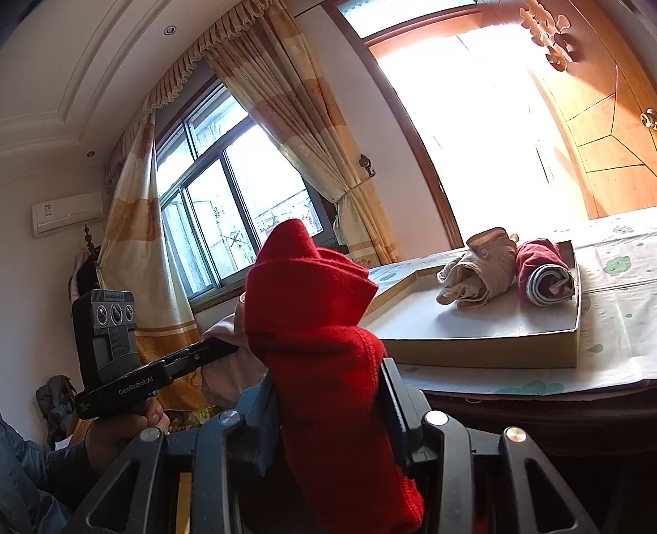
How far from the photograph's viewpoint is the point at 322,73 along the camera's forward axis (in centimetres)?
122.9

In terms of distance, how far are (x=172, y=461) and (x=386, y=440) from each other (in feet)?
0.24

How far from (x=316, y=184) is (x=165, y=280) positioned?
4.390 feet

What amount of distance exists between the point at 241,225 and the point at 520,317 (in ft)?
6.09

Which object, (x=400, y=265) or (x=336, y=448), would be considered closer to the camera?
(x=336, y=448)

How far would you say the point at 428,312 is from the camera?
0.36 meters

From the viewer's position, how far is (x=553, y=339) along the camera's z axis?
131 mm

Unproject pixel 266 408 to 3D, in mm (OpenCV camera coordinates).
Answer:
(-21, 46, 80)

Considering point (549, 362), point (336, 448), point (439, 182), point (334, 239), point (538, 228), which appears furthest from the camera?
point (538, 228)

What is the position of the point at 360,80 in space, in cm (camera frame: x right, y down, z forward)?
(16.0, -98.4, 119.2)

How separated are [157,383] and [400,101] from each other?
56.38 inches

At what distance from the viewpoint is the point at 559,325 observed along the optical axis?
0.578ft

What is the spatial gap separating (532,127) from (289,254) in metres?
3.16

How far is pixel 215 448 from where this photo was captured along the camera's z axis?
5.8 cm

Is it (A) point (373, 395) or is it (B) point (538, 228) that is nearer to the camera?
(A) point (373, 395)

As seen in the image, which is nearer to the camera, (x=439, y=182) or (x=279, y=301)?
(x=279, y=301)

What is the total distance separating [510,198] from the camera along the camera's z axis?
2295mm

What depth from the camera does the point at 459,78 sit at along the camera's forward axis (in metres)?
2.15

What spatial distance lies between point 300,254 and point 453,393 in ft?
0.49

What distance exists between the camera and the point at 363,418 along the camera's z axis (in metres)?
0.09

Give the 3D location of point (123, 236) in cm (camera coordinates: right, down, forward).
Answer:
(-158.0, -27.9, 168.5)

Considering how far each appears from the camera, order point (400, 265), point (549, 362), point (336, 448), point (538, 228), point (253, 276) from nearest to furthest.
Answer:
1. point (336, 448)
2. point (253, 276)
3. point (549, 362)
4. point (400, 265)
5. point (538, 228)

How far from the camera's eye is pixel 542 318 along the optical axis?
20.2 cm
